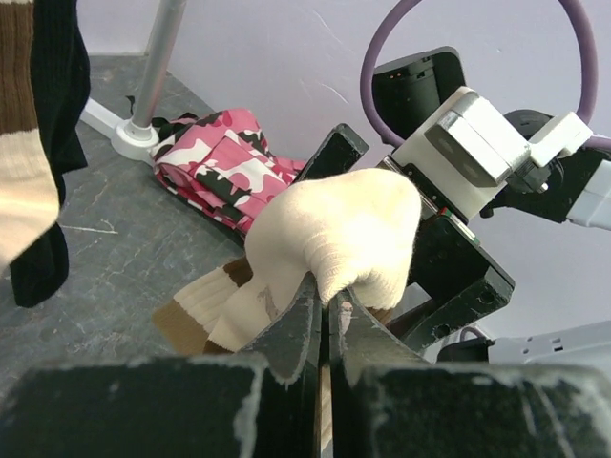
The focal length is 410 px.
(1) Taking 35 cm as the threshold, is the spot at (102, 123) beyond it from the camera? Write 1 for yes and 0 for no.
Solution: 1
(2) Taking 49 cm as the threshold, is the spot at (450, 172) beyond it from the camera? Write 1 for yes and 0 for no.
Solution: 0
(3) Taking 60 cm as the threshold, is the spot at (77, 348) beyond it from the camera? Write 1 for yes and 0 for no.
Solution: 0
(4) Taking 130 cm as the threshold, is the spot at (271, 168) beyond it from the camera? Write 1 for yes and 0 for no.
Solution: 0
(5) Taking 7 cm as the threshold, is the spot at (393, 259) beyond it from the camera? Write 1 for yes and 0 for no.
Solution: 1
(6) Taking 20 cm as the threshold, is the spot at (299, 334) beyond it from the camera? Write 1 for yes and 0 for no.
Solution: 0
